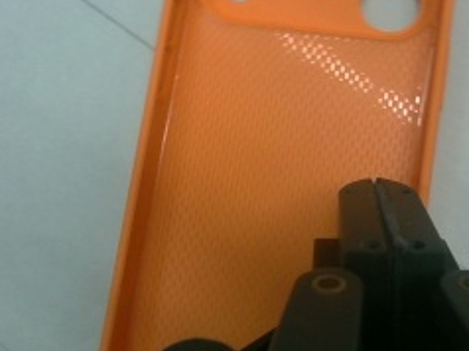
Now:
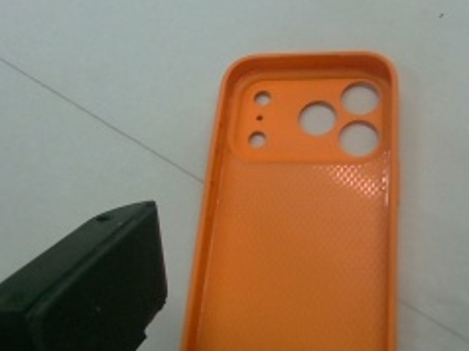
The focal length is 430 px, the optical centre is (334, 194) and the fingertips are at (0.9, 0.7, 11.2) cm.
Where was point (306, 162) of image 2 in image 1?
[310, 32]
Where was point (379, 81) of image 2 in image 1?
out of view
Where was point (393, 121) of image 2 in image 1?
out of view
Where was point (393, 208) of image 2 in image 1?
[431, 115]
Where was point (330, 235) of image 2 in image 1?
[337, 143]
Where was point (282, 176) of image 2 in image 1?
[275, 50]
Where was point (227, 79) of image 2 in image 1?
out of view
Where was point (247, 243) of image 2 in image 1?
[218, 142]
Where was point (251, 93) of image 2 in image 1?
out of view
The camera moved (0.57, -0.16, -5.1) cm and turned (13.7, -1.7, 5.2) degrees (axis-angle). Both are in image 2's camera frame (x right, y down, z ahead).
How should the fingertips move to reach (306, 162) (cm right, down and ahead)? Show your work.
Same point in image 1: (310, 32)
Lens distortion: small
With the camera's turn undone = (310, 32) rotated by (-13.7, 1.7, -5.2) degrees = (315, 144)
Shift in y = 144 − 162 = -18 px
Pixels from centre = 144 − 194 = -50 px
Depth = (focal length × move down − pixels from centre × move ahead) / shift = (430 × (-0.16) − (-50) × (-5.1)) / (-18) = (-68.8 − 255) / (-18) = -323.8 / (-18) = 18.0 cm
Right of the camera = (x − centre x) × depth / focal length = (306 − 334) × 18.0 / 430 = -1.2 cm
Down from the camera = (y − centre y) × depth / focal length = (162 − 194) × 18.0 / 430 = -1.3 cm
Offset = (right, down, depth) − fingertips = (-1.2, -1.3, 18.0) − (0.9, 0.7, 11.2) = (-2.1, -2.0, 6.8) cm
Between the fingers? no
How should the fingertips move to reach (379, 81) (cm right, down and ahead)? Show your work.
Same point in image 1: out of view, so can't triangulate
Depth ≈ 18.9 cm
Right of the camera = (x − centre x) × depth / focal length = (379 − 334) × 18.9 / 430 = 2.0 cm
Down from the camera = (y − centre y) × depth / focal length = (81 − 194) × 18.9 / 430 = -5.0 cm
Offset = (right, down, depth) − fingertips = (2.0, -5.0, 18.9) − (0.9, 0.7, 11.2) = (1.1, -5.7, 7.7) cm
Between the fingers? no
